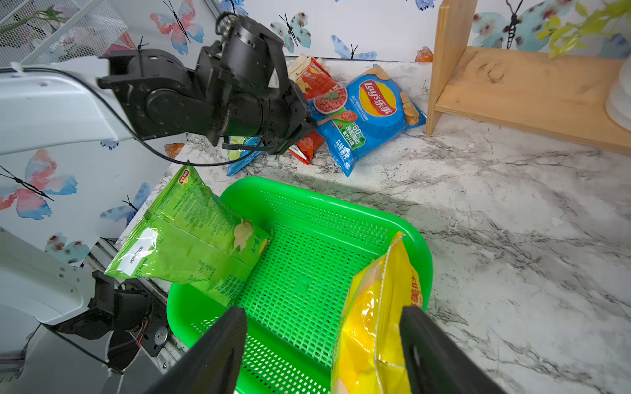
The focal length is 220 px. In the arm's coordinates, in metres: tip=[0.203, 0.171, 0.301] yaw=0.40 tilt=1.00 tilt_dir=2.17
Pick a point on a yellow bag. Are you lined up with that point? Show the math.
Yellow bag: at (369, 363)
Going straight down, the gripper lands at: (355, 324)
Offset right in the image ≈ 0.008 m
Offset up in the image ≈ -0.024 m
Image right, in the arm's axes = (cos(yaw), sin(yaw)) = (cos(0.40), sin(0.40)) = (0.921, 0.389)
Image up, in the arm's axes = (-sin(yaw), cos(yaw)) = (-0.389, 0.921)
Move = offset right * image right + offset up * image up = 0.008 * (0.921, 0.389) + (-0.024) * (-0.389, 0.921) = (0.017, -0.019) m
Goal = tip + move = (0.203, 0.171) + (0.017, -0.019) = (0.220, 0.152) m
Length of the move = sqrt(0.017^2 + (-0.019)^2) = 0.025 m
Lined up (within 0.02 m)? 0.025 >= 0.02, so no
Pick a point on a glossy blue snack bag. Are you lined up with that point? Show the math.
Glossy blue snack bag: at (373, 111)
Going straight down, the gripper lands at: (355, 324)
Offset right in the image ≈ 0.044 m
Offset up in the image ≈ 0.332 m
Image right, in the arm's axes = (cos(yaw), sin(yaw)) = (cos(0.40), sin(0.40)) = (0.921, 0.389)
Image up, in the arm's axes = (-sin(yaw), cos(yaw)) = (-0.389, 0.921)
Move = offset right * image right + offset up * image up = 0.044 * (0.921, 0.389) + 0.332 * (-0.389, 0.921) = (-0.089, 0.323) m
Goal = tip + move = (0.203, 0.171) + (-0.089, 0.323) = (0.114, 0.494) m
Length of the move = sqrt((-0.089)^2 + 0.323^2) = 0.335 m
Lined up (within 0.02 m)? 0.335 >= 0.02, so no
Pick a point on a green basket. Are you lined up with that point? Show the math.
Green basket: at (329, 235)
Going straight down, the gripper lands at: (355, 324)
Offset right in the image ≈ -0.065 m
Offset up in the image ≈ 0.139 m
Image right, in the arm's axes = (cos(yaw), sin(yaw)) = (cos(0.40), sin(0.40)) = (0.921, 0.389)
Image up, in the arm's axes = (-sin(yaw), cos(yaw)) = (-0.389, 0.921)
Move = offset right * image right + offset up * image up = -0.065 * (0.921, 0.389) + 0.139 * (-0.389, 0.921) = (-0.114, 0.103) m
Goal = tip + move = (0.203, 0.171) + (-0.114, 0.103) = (0.089, 0.274) m
Length of the move = sqrt((-0.114)^2 + 0.103^2) = 0.154 m
Lined up (within 0.02 m)? 0.154 >= 0.02, so no
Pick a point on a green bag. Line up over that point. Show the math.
Green bag: at (191, 241)
Going straight down, the gripper lands at: (355, 324)
Offset right in the image ≈ -0.236 m
Offset up in the image ≈ 0.097 m
Image right, in the arm's axes = (cos(yaw), sin(yaw)) = (cos(0.40), sin(0.40)) = (0.921, 0.389)
Image up, in the arm's axes = (-sin(yaw), cos(yaw)) = (-0.389, 0.921)
Move = offset right * image right + offset up * image up = -0.236 * (0.921, 0.389) + 0.097 * (-0.389, 0.921) = (-0.255, -0.002) m
Goal = tip + move = (0.203, 0.171) + (-0.255, -0.002) = (-0.052, 0.169) m
Length of the move = sqrt((-0.255)^2 + (-0.002)^2) = 0.255 m
Lined up before the move (within 0.02 m)? 0.255 >= 0.02, so no
